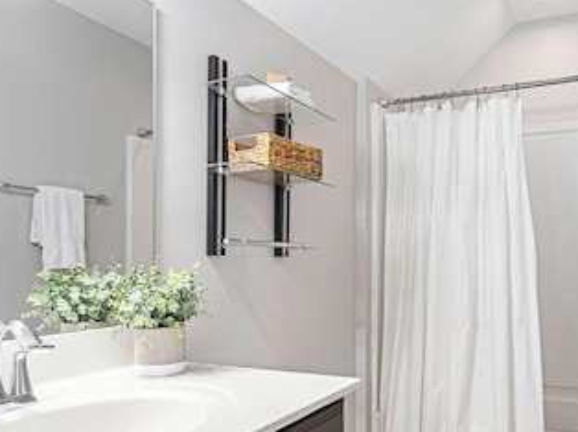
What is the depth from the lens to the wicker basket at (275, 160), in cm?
158.9
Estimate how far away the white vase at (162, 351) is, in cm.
123.7
